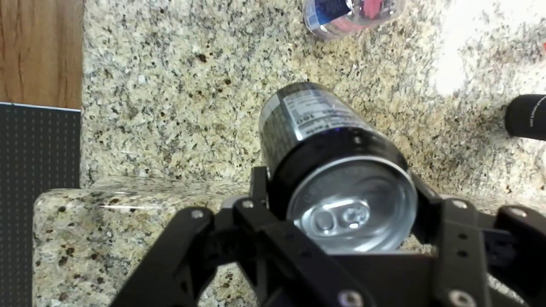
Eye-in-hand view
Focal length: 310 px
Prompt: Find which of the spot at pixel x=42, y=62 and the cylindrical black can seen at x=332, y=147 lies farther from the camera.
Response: the spot at pixel x=42, y=62

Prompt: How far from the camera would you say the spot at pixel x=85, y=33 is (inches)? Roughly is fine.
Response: 14 in

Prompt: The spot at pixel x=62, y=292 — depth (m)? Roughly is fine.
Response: 0.29 m

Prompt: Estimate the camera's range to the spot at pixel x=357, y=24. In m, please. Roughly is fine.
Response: 0.32 m

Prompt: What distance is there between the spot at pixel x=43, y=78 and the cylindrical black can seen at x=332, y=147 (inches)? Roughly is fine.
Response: 49 in

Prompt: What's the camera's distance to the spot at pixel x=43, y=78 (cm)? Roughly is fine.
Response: 105 cm

